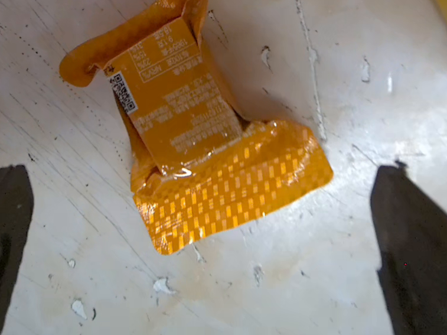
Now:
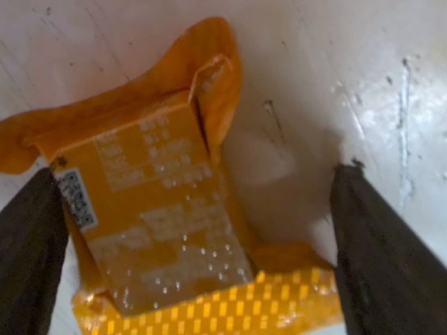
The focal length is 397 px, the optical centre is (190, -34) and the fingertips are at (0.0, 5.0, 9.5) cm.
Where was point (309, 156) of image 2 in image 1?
[244, 44]
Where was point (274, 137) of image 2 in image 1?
[219, 36]
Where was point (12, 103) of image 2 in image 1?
[48, 44]
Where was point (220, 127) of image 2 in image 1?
[199, 29]
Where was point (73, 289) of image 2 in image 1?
[129, 173]
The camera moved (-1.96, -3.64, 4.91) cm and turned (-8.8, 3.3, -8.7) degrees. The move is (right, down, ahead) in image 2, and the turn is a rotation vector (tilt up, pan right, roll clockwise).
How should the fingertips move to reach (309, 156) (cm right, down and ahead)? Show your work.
Match in image 1: (244, 44)
Lens distortion: small
Corrected for the turn = (244, 44) rotated by (8.8, -3.3, 8.7) degrees = (213, -13)
Shift in y = -13 - 156 = -169 px
Pixels from centre = -13 - (-34) = 21 px
Depth = (focal length * move down - pixels from centre * move ahead) / shift = (397 * (-3.64) - 21 * 4.91) / (-169) = (-1445.08 - 103.11) / (-169) = -1548.19 / (-169) = 9.2 cm
Right of the camera ≈ 2.8 cm
Down from the camera ≈ 4.1 cm
From the fingertips = (right, down, depth) - fingertips = (2.8, 4.1, 9.2) - (0.0, 5.0, 9.5) = (2.8, -0.9, -0.3) cm
Between the fingers? maybe
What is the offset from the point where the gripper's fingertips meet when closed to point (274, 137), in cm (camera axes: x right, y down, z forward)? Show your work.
Match in image 1: (219, 36)
Lens distortion: small
Corrected for the turn = (219, 36) rotated by (8.8, -3.3, 8.7) degrees = (190, -24)
Shift in y = -24 - 137 = -161 px
Pixels from centre = -24 - (-34) = 10 px
Depth = (focal length * move down - pixels from centre * move ahead) / shift = (397 * (-3.64) - 10 * 4.91) / (-161) = (-1445.08 - 49.1) / (-161) = -1494.18 / (-161) = 9.3 cm
Right of the camera ≈ 2.0 cm
Down from the camera ≈ 3.8 cm
From the fingertips = (right, down, depth) - fingertips = (2.0, 3.8, 9.3) - (0.0, 5.0, 9.5) = (2.0, -1.2, -0.2) cm
Between the fingers? maybe
